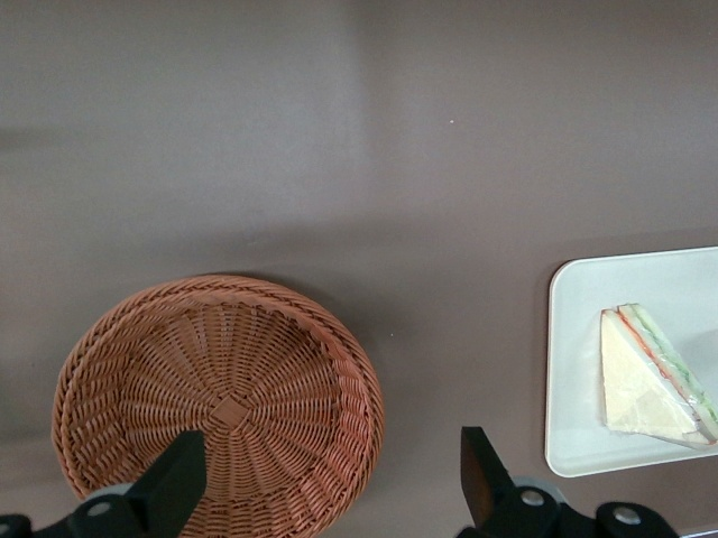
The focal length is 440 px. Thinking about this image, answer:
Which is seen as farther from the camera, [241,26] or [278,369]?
[278,369]

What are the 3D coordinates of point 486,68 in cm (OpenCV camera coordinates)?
(12.1, -20.2, 42.2)

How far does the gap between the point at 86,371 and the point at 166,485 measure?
0.326m

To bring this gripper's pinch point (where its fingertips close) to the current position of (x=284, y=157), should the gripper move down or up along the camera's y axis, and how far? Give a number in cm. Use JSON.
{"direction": "up", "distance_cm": 16.5}

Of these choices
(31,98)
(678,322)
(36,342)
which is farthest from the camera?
(678,322)

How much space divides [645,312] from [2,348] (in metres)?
0.670

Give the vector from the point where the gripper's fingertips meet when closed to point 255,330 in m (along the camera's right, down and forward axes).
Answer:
(-0.094, 0.002, 0.269)

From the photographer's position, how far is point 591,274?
47.6 cm

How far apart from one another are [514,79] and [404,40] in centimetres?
11.5

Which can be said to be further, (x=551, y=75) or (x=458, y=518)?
(x=458, y=518)

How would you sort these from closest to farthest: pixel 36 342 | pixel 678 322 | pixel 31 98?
1. pixel 31 98
2. pixel 36 342
3. pixel 678 322

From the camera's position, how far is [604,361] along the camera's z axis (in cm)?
49.5

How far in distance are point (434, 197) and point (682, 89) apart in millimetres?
284

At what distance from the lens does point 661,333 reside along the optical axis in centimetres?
46.8

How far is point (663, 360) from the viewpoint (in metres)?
0.448

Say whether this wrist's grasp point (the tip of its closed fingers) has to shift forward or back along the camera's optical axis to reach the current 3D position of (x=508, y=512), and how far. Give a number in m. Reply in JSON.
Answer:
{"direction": "back", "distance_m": 0.067}

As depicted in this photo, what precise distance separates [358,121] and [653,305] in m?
0.391

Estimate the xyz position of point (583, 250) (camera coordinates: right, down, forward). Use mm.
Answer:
(241, -27, 472)

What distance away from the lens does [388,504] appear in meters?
0.507

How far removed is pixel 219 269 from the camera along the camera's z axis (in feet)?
1.407

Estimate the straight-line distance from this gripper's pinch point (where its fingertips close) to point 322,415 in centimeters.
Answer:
30.9

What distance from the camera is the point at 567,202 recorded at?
1.506 feet

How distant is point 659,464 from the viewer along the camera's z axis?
1.789ft

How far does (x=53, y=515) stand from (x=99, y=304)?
0.785 feet

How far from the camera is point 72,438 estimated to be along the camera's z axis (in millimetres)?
391

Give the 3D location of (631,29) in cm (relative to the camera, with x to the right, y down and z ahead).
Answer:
(26.8, -24.5, 43.2)
